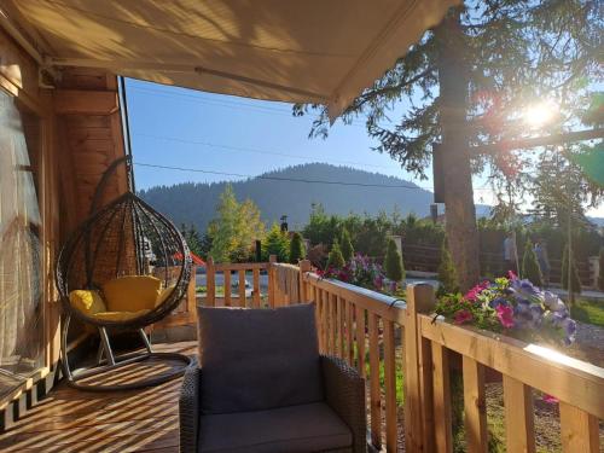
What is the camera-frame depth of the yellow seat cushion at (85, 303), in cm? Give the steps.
Edge pixels: (69, 302), (104, 302)
Physical size parallel to the image plane ~ 27.2 cm
Apparent size = 104 - 69 = 35 px
Focal length ~ 440 px
Depth = focal length * physical size / apparent size = 440 * 27.2 / 35 = 341.9 cm
